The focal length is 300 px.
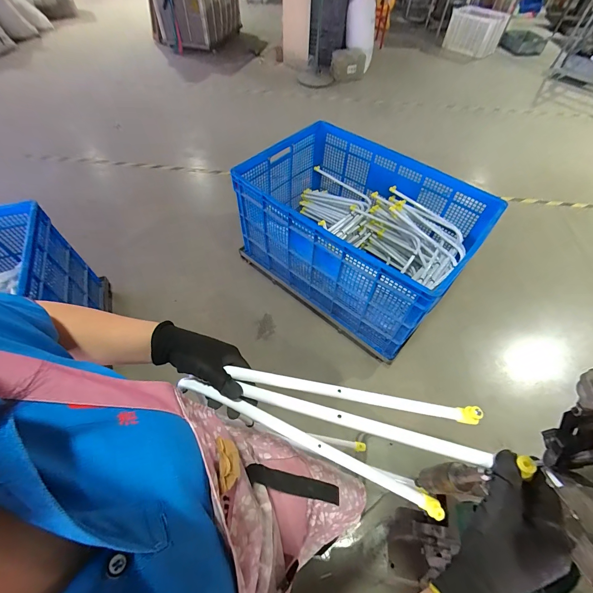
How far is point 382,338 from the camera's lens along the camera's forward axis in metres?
1.433

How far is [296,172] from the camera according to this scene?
1.724m

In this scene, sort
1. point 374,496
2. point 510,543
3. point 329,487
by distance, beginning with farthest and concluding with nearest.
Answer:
point 374,496 > point 329,487 > point 510,543

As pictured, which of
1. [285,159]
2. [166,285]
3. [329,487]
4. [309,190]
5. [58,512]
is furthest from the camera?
[166,285]

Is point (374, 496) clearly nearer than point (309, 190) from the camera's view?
Yes

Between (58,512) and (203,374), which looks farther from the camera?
(203,374)

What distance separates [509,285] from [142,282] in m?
2.637

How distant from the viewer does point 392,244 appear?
1.716 meters

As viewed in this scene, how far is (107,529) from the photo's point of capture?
0.530ft

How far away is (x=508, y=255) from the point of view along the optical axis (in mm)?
1825

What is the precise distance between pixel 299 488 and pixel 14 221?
4.770 ft

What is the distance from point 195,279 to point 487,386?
2.164m

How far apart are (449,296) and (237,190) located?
55.84 inches

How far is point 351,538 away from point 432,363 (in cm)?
97.0

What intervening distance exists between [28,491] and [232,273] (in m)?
2.291

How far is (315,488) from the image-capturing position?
22.61 inches

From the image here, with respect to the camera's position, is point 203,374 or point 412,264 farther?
point 412,264

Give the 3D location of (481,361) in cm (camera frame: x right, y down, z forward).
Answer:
(99.1, 34.9, 159.4)

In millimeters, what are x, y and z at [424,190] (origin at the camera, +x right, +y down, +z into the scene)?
(641, -530, 1494)

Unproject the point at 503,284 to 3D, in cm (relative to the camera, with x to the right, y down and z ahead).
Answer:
(123.7, -7.2, 178.0)

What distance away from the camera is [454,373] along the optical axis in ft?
5.242

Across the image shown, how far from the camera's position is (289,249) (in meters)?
1.482

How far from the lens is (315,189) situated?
1937 millimetres
